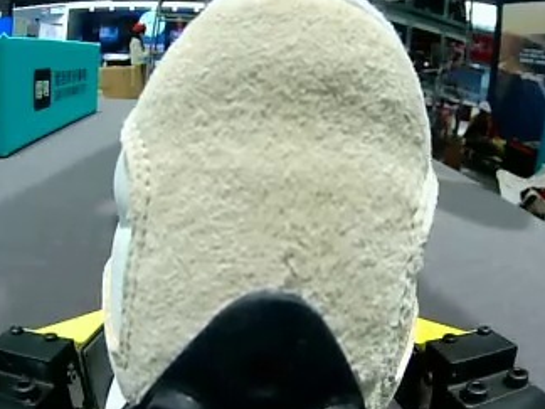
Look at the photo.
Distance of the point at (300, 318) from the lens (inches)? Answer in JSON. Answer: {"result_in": 2.2}
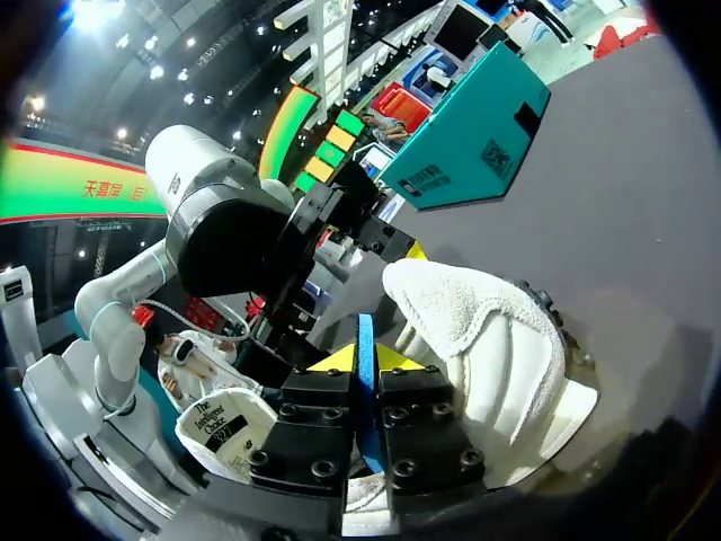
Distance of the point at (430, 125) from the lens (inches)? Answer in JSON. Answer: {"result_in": 10.0}
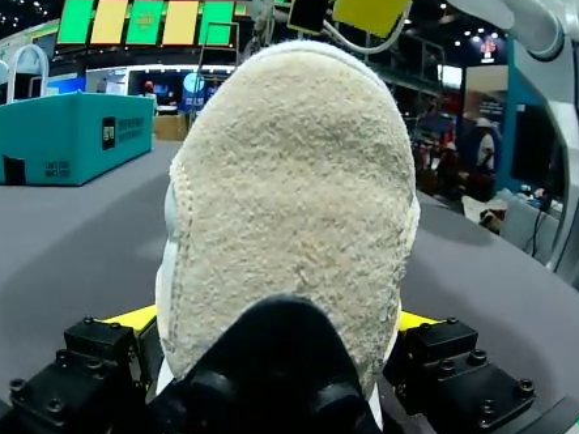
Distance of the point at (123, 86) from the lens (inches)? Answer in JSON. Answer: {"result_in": 161.8}
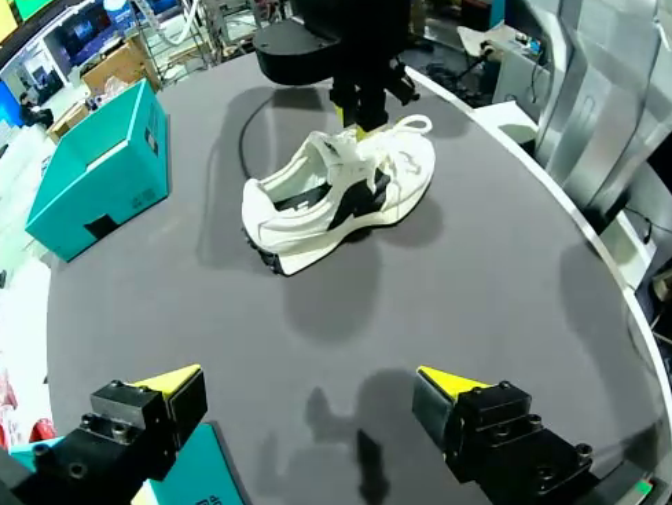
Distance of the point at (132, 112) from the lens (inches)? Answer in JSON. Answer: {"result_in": 22.6}
